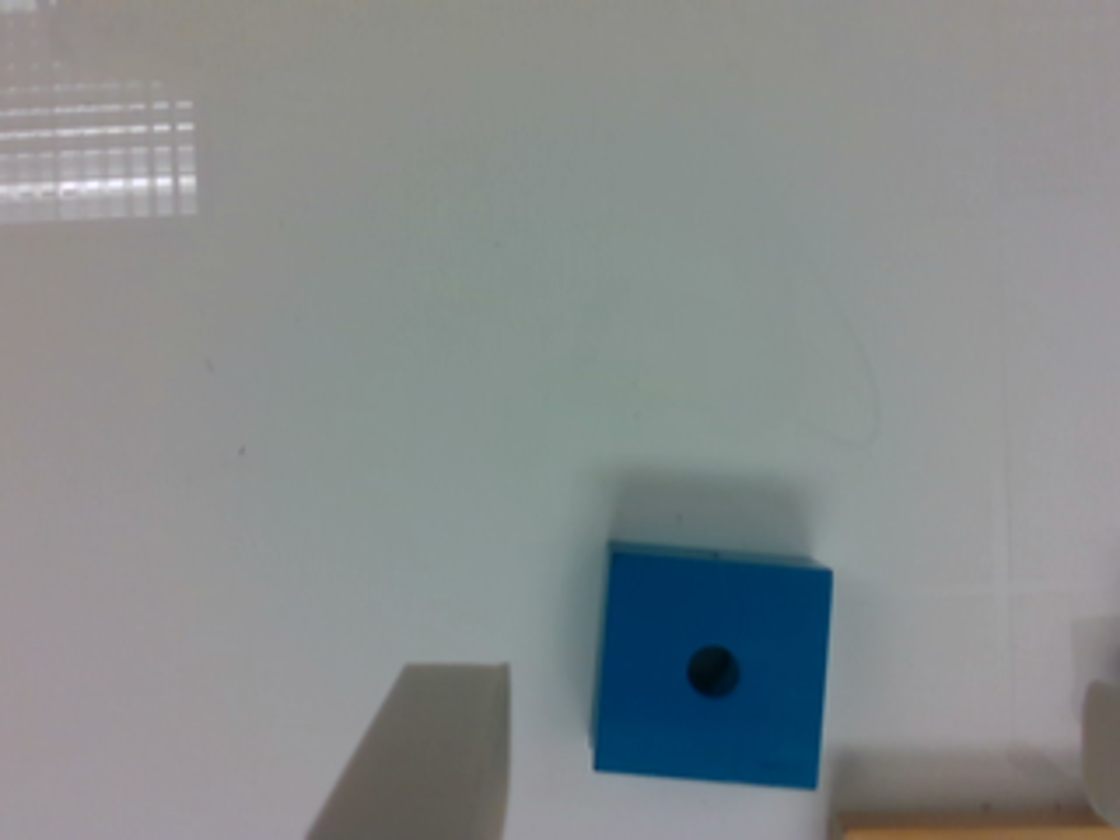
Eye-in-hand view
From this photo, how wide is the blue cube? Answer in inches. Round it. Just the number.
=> 3
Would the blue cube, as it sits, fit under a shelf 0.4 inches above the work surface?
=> nope
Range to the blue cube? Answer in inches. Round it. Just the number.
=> 14
